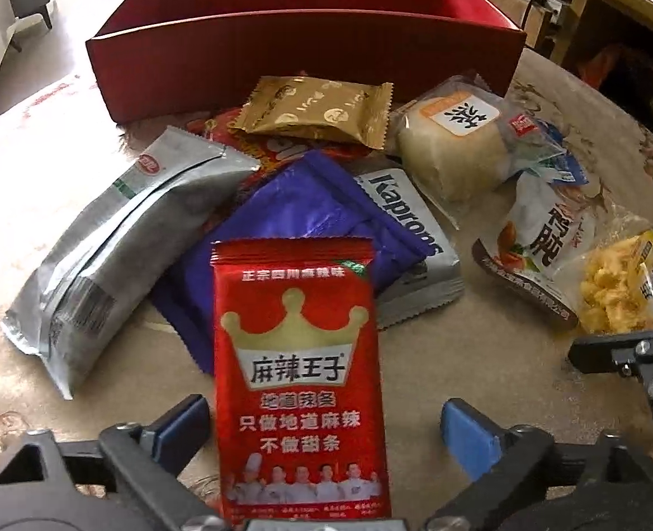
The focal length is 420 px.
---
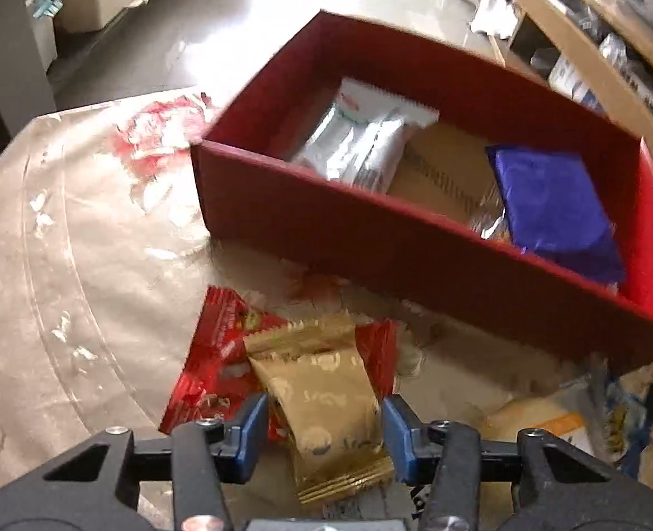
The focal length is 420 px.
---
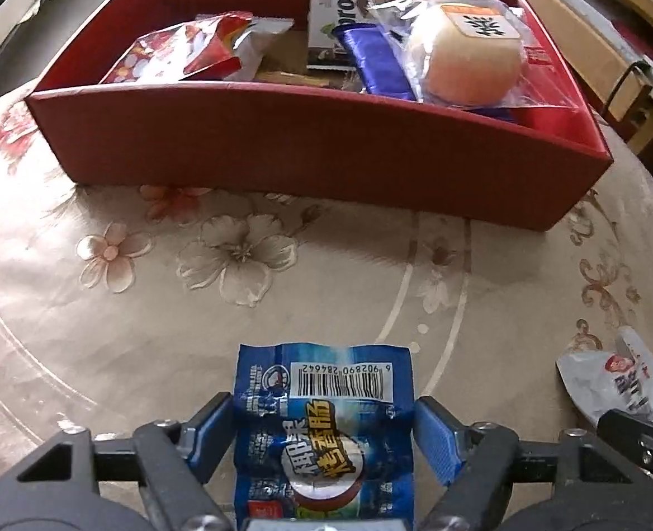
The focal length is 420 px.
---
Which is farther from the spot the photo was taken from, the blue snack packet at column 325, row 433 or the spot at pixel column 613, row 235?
The spot at pixel column 613, row 235 is further away.
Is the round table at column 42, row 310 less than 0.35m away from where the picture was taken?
yes
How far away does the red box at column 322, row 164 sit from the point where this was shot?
Estimated at 0.189m.
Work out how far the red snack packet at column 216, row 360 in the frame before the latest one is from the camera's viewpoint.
Somewhere near 0.172m.
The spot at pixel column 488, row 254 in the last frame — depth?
0.210m or so.
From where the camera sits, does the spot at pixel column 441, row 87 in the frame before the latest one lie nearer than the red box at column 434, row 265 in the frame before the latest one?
no
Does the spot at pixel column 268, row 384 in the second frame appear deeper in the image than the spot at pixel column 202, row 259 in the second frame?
no
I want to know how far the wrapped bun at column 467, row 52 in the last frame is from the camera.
Estimated at 0.168m.
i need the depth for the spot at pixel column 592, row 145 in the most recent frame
0.170m from the camera.
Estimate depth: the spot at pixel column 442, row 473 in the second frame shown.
It's about 0.074m away.
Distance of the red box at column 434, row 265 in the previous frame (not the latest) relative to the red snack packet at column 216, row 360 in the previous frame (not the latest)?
It comes to 0.109m.
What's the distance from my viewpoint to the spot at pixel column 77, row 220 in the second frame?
The depth is 0.227m.
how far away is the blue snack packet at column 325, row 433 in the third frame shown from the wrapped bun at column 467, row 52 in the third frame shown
Straight line: 0.173m.
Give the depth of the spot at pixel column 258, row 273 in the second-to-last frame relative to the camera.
Looks like 0.225m.
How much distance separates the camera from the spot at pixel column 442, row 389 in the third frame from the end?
Roughly 0.160m from the viewpoint.
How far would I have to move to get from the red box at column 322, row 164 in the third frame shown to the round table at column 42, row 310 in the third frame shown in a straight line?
~0.156m
